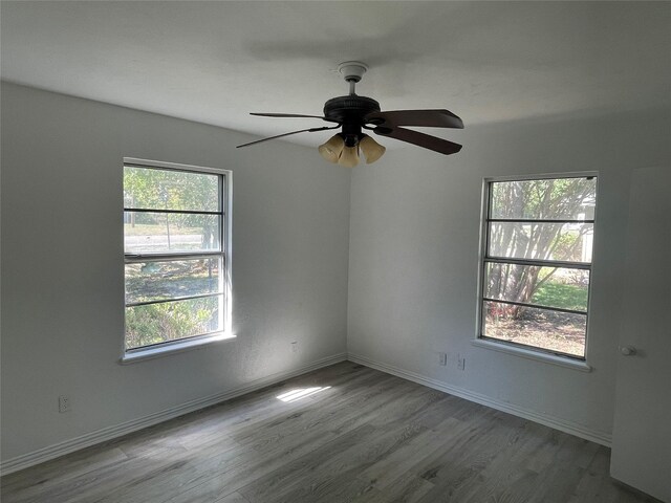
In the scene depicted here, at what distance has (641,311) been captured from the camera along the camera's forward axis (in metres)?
2.46

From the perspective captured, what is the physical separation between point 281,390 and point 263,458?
1122 millimetres

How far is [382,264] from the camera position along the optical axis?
14.3 ft

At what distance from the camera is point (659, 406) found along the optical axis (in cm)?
239

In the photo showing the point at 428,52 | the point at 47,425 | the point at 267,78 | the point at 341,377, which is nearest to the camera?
the point at 428,52

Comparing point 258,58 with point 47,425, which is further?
point 47,425

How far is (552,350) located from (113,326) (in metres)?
3.42

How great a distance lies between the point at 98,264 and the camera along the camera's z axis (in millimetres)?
2795

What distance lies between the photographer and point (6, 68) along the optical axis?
215 cm

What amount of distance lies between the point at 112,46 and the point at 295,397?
3018 millimetres

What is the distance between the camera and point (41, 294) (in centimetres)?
256

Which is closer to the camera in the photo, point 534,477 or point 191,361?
point 534,477

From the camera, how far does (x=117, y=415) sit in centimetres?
295

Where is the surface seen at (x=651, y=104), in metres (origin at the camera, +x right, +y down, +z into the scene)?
(2.05, -0.95, 2.58)

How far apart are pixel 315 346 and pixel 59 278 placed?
2.54m

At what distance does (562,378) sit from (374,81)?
8.76 feet

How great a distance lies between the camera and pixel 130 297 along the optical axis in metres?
3.04

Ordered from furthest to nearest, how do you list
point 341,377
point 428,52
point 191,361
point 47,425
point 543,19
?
1. point 341,377
2. point 191,361
3. point 47,425
4. point 428,52
5. point 543,19

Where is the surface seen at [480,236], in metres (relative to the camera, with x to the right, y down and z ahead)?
(1.29, -0.14, 3.55)

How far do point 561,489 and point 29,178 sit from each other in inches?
150

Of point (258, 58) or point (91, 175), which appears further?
point (91, 175)

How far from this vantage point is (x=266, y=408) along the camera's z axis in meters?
3.46

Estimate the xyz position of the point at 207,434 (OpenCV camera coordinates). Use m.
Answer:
(-0.97, 1.38, 3.02)
